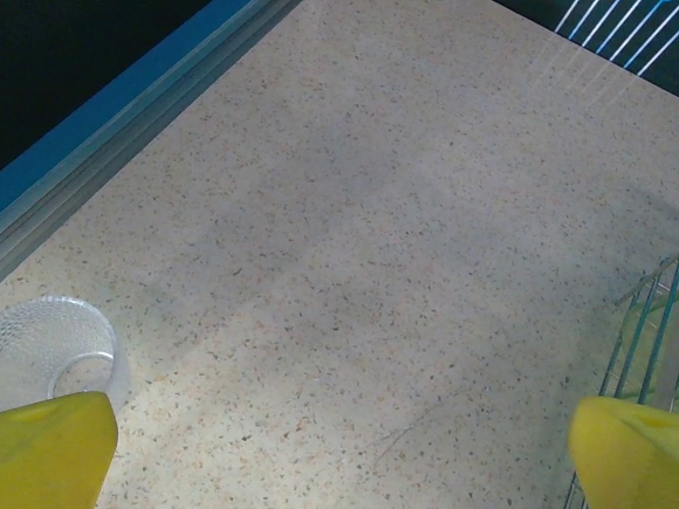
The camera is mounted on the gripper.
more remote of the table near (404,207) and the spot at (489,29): The spot at (489,29)
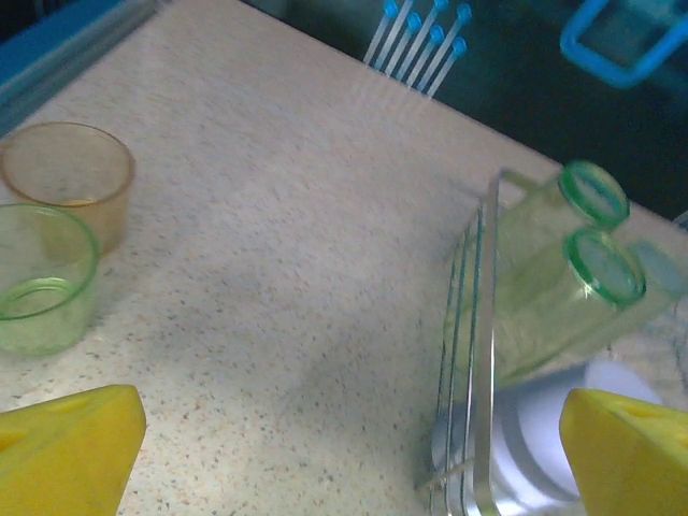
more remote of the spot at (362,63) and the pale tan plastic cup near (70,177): The spot at (362,63)
